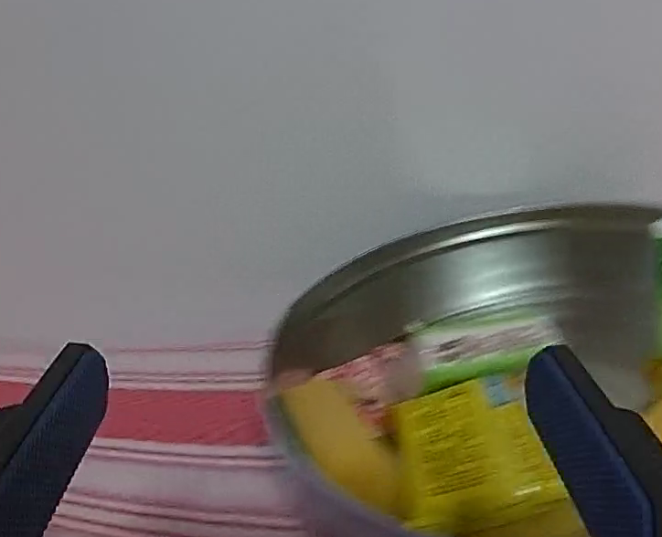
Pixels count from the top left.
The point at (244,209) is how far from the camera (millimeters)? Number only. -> 375
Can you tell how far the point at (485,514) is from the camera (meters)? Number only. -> 0.17
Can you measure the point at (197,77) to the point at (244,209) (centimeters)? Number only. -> 9
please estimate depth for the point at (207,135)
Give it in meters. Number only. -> 0.35
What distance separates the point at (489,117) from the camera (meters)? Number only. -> 0.34
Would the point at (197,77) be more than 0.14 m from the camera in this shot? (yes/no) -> yes
